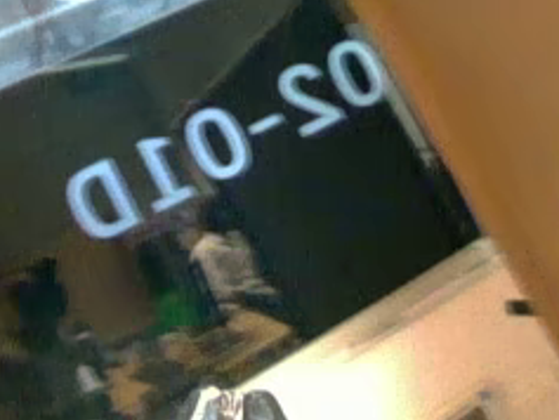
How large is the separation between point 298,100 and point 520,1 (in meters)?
0.335

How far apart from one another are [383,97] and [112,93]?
0.348 metres

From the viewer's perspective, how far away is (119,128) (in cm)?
90.3

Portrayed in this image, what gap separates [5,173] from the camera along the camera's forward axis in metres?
0.865

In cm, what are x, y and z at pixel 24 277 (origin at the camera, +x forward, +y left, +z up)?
(85.8, 28.8, -7.5)

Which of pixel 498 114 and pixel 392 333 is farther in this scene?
pixel 392 333

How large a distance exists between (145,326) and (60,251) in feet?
0.427

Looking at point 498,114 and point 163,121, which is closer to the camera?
point 498,114

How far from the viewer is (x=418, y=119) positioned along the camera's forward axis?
0.954 m

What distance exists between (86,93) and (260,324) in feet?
1.132

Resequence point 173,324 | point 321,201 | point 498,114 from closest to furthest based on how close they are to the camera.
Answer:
point 498,114 < point 173,324 < point 321,201

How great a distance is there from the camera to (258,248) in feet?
3.065

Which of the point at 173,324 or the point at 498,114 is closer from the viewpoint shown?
the point at 498,114

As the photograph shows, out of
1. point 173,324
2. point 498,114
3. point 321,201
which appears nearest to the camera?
point 498,114

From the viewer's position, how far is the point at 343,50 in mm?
987

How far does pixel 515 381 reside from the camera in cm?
95.7

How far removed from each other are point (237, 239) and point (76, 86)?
26.6 cm

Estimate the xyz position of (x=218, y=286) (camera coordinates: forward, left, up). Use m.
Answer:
(0.916, 0.074, -0.089)

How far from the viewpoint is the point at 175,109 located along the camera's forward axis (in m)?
0.923

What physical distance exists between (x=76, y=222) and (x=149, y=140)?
0.130 meters

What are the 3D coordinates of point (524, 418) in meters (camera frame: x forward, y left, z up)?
(0.954, -0.291, -0.247)

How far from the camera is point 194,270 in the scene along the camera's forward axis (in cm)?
91.1

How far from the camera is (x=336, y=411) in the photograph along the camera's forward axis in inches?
35.00
